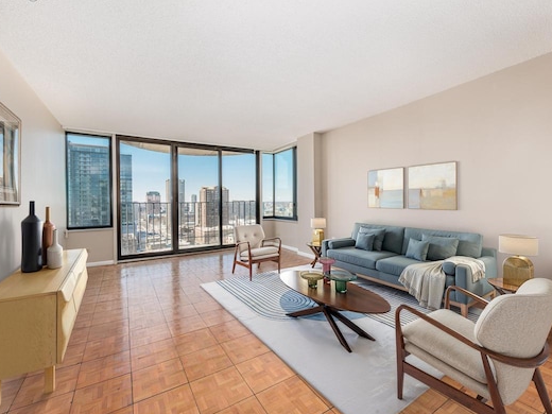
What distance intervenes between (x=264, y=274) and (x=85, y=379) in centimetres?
292

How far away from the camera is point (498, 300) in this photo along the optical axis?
1302mm

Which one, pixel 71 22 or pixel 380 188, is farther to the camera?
pixel 380 188

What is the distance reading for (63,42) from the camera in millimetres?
2322

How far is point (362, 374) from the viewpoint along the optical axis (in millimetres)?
1936

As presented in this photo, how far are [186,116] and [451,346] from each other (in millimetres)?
4569

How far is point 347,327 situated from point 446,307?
3.09 feet

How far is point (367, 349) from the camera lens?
2254 mm

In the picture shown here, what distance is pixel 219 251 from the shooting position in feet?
21.9

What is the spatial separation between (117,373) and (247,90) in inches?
132

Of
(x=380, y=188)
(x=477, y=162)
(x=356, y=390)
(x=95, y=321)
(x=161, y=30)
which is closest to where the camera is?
(x=356, y=390)

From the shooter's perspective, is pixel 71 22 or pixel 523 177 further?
pixel 523 177

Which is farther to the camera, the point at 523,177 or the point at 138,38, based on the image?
the point at 523,177

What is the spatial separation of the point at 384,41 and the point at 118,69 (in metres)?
2.81

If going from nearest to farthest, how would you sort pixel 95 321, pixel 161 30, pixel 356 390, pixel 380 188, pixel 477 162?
pixel 356 390 → pixel 161 30 → pixel 95 321 → pixel 477 162 → pixel 380 188

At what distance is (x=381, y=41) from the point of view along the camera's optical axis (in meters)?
2.43

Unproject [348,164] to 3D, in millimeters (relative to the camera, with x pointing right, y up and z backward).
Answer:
(1479, 881, -5224)

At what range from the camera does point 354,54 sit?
2.63 metres

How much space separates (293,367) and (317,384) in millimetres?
247

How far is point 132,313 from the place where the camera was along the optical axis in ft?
9.93

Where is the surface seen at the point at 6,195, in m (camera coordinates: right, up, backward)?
(-2.35, 0.10, -2.19)

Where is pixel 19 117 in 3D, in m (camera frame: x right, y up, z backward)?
(-2.71, 0.95, -2.65)

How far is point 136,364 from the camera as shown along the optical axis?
6.82ft
